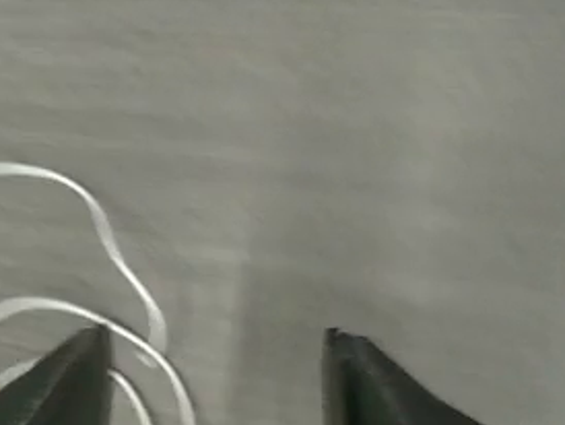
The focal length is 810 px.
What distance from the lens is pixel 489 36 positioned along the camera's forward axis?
22.7cm

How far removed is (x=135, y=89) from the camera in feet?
0.813

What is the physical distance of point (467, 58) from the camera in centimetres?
22.8

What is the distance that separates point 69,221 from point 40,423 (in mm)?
160

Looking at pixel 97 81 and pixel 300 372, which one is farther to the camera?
pixel 97 81

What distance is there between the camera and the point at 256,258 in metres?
0.235

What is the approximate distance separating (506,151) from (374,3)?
0.056m

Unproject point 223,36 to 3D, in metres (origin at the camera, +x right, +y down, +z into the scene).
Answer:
(-0.018, -0.052, 0.243)

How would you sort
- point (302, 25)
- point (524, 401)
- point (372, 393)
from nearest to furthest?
point (372, 393) → point (524, 401) → point (302, 25)

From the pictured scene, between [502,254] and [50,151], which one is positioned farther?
[50,151]

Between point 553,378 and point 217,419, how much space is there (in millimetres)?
94

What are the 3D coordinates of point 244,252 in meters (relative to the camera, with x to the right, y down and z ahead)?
(-0.011, 0.012, 0.236)

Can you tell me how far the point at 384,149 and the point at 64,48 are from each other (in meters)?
0.106

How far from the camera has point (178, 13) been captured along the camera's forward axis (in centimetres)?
24.7

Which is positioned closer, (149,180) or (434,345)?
(434,345)

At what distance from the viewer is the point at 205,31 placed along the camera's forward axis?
0.245 m

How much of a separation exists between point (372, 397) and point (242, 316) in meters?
0.123

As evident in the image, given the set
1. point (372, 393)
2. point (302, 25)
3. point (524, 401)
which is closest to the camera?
point (372, 393)

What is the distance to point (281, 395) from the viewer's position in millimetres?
230

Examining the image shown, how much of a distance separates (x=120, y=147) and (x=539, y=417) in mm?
143

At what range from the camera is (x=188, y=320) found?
0.238 meters

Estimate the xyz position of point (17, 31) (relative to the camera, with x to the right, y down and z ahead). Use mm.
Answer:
(-85, -58, 258)

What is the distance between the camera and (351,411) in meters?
0.132
